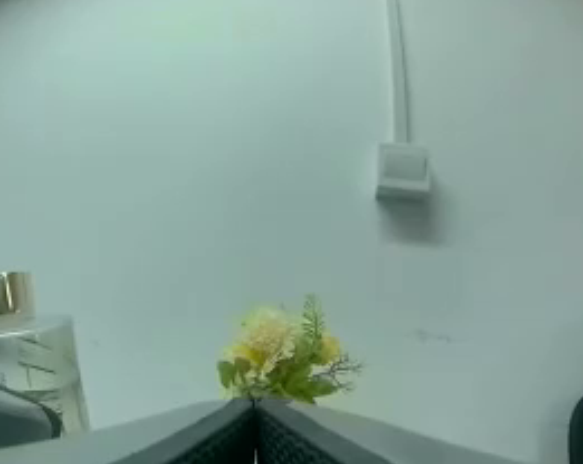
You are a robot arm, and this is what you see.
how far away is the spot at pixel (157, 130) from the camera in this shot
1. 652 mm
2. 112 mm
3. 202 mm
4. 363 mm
1.
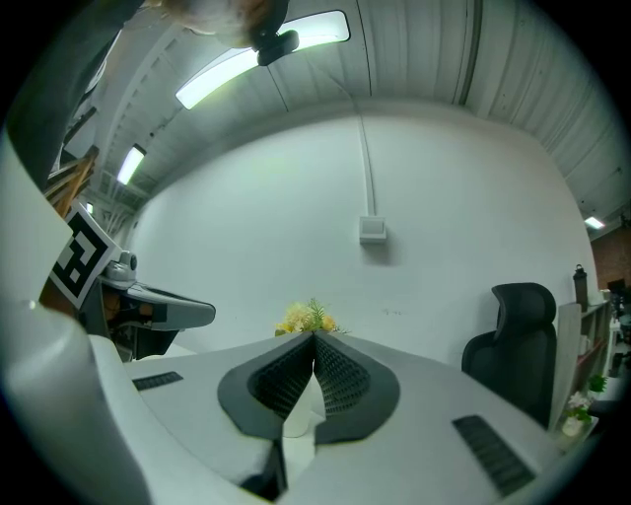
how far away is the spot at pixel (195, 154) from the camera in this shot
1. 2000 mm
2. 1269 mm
2.
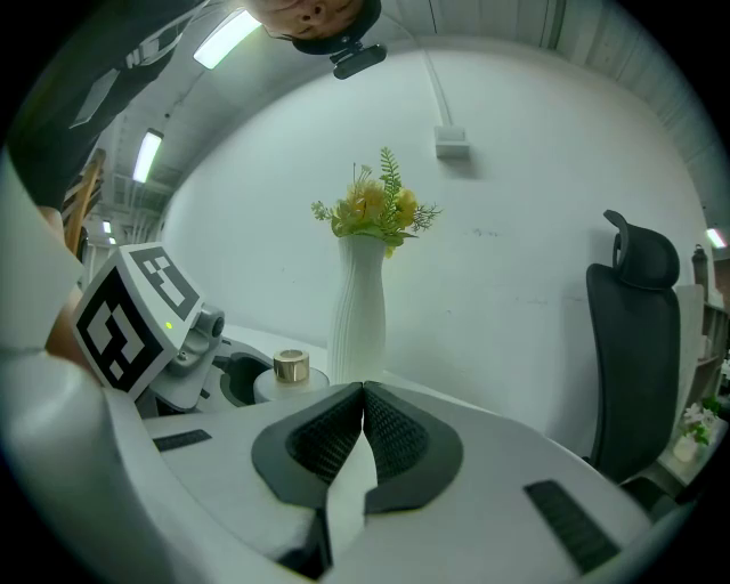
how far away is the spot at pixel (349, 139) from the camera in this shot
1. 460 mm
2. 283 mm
1.
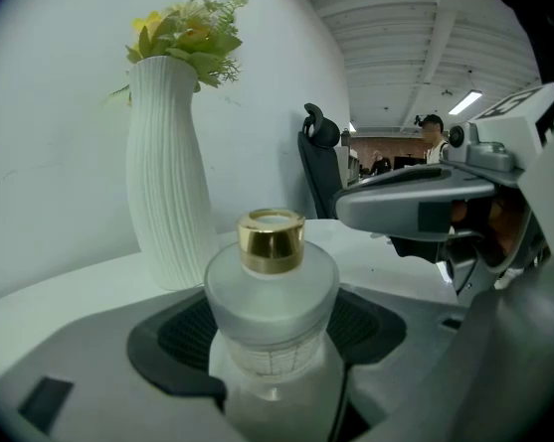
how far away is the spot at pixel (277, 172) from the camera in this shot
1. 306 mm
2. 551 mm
2.
